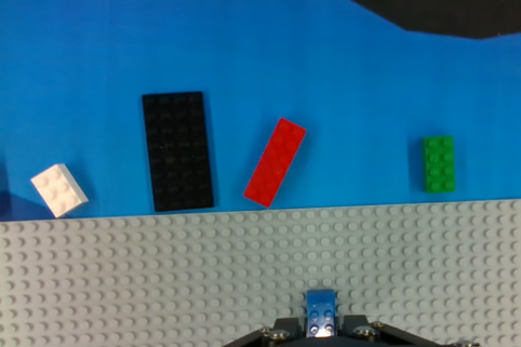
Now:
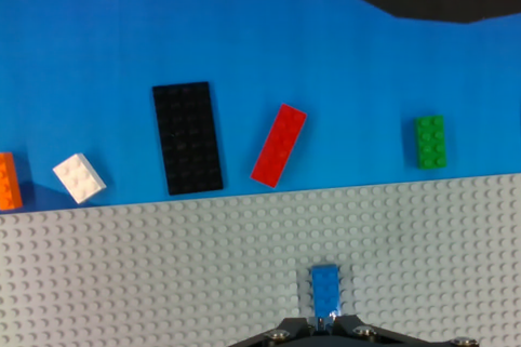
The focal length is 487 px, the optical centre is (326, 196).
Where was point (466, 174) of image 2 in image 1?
[477, 197]
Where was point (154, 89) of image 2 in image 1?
[143, 97]
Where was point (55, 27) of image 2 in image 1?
[42, 28]
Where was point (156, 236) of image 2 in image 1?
[140, 252]
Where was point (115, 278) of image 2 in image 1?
[93, 298]
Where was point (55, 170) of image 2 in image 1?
[33, 181]
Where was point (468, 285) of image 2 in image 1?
[476, 318]
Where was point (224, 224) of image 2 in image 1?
[214, 242]
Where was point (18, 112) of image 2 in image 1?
out of view
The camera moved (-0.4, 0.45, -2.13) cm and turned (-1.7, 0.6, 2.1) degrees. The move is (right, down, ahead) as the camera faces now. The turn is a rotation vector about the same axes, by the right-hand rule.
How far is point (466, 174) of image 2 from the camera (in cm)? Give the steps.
Same point in image 1: (477, 197)
Lens distortion: small
With the camera's turn undone = (477, 197) rotated by (1.7, -0.6, -2.1) degrees = (471, 177)
Parallax in x = 471 − 466 = 5 px, too small to triangulate
Depth ≈ 30.7 cm
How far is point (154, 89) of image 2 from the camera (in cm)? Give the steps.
Same point in image 1: (143, 97)
Lens distortion: small
With the camera's turn undone = (143, 97) rotated by (1.7, -0.6, -2.1) degrees = (132, 88)
Parallax in x = 132 − 154 = -22 px
Pixels from centre = 132 − 326 = -194 px
Depth = (focal length × move right − pixels from centre × move ahead) ÷ parallax = (487 × (-0.4) − (-194) × (-2.13)) ÷ (-22) = (-194.8 − 413.22) ÷ (-22) = -608.02 ÷ (-22) = 27.6 cm
